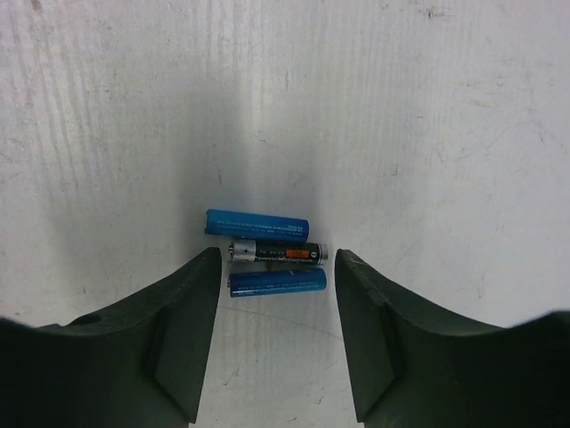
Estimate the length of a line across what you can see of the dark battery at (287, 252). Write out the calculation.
True size ≈ 4.4 cm
Endpoints: (228, 250), (328, 254)
Size in the image = √((328 − 228)² + (254 − 250)²) = 100 px
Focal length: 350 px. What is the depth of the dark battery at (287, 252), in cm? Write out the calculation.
Distance from the camera = focal length × true size ÷ size in the image = 350 × 4.4 ÷ 100 = 15.4 cm
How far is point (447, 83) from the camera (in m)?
0.153
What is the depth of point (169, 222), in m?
0.142
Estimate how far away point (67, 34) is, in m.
0.115
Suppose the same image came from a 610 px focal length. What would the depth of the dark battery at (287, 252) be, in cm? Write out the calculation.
Distance from the camera = focal length × true size ÷ size in the image = 610 × 4.4 ÷ 100 = 26.8 cm
